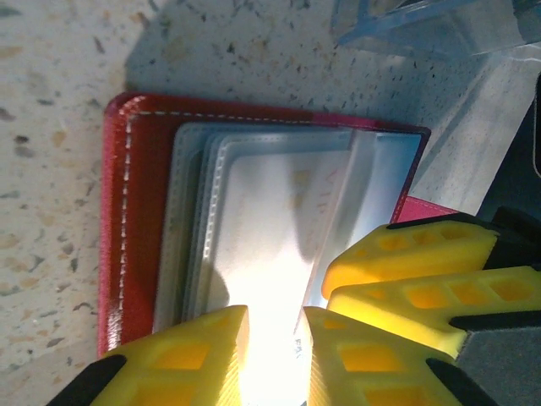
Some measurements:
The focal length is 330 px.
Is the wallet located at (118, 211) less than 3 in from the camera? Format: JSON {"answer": true}
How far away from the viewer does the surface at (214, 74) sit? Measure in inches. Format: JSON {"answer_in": 2.8}
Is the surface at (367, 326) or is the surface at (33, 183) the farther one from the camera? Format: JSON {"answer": "surface at (367, 326)"}
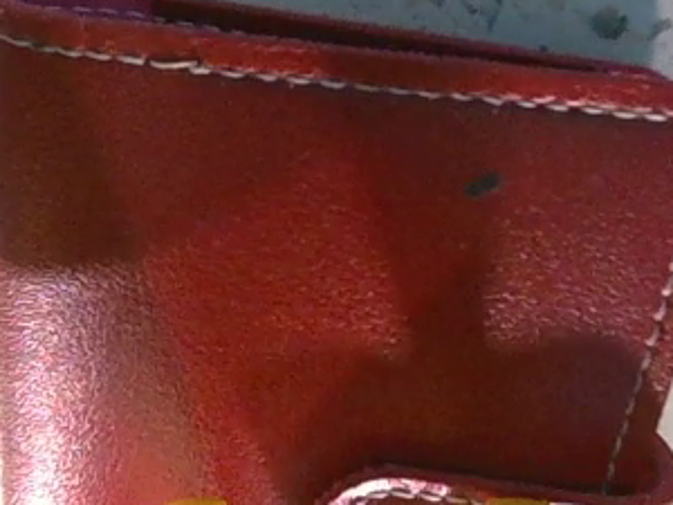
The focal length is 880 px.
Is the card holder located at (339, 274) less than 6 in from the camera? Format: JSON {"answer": true}
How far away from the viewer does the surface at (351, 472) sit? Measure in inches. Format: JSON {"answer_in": 3.6}
